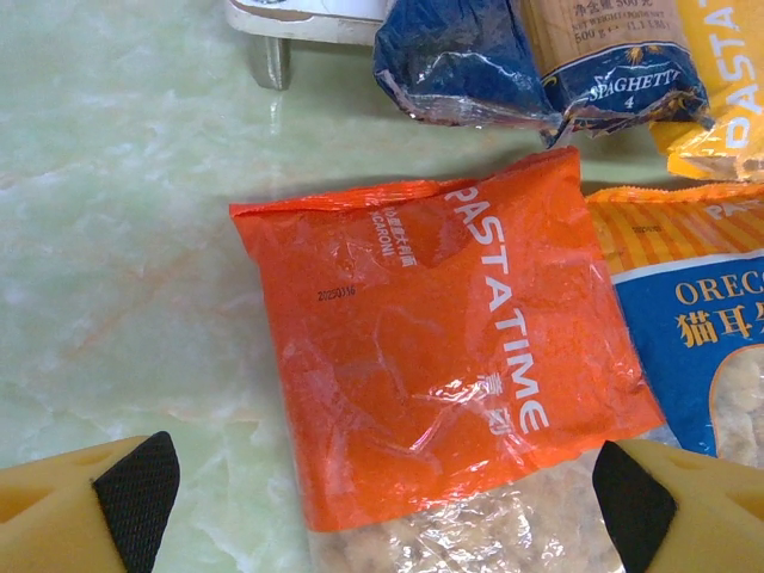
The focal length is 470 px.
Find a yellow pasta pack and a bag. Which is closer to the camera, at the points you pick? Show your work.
Yellow pasta pack: at (722, 29), depth ~ 22.3 cm
Bag: at (451, 60), depth ~ 18.1 cm
Comparison: 18.1 < 22.3
Closer to the camera: bag
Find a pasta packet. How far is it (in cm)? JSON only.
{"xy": [460, 370], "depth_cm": 19.2}
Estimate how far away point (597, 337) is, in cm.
22.5
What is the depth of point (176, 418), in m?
0.215
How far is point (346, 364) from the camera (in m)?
0.191
